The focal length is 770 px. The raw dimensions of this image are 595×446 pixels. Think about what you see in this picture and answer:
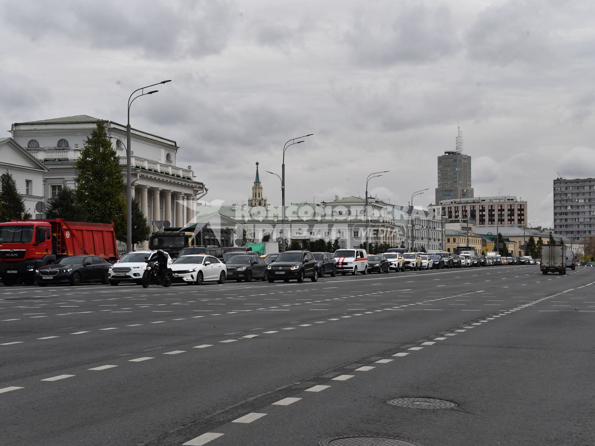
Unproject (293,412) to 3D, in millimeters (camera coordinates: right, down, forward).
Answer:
(-35, 1758, 7114)

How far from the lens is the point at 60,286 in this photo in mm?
35143

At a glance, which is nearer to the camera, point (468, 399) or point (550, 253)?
point (468, 399)

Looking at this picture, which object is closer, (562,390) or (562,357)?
(562,390)

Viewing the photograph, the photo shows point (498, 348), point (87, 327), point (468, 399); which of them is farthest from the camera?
point (87, 327)

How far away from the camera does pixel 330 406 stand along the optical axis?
7410 mm

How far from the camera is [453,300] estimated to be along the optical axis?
81.2 feet

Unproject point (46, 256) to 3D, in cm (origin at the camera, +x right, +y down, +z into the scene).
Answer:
(-1240, 166, 3798)

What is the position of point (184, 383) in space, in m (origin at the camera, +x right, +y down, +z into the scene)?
(-1.28, 1.81, 8.65)

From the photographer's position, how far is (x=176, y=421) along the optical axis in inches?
264

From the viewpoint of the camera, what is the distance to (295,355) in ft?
36.2

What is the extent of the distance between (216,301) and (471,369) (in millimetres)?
14455

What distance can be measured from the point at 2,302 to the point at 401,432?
1949cm

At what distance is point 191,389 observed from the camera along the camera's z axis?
8.27 meters

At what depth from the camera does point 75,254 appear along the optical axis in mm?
40656

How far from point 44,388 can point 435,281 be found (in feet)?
118

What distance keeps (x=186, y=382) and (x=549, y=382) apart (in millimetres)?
4213

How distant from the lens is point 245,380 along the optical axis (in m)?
8.83

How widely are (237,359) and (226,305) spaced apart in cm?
1132

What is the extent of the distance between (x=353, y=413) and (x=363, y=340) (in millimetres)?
6001

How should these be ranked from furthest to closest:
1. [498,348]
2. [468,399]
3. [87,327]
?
[87,327] → [498,348] → [468,399]

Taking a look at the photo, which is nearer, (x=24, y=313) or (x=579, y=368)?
(x=579, y=368)

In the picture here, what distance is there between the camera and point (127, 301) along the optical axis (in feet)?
76.5
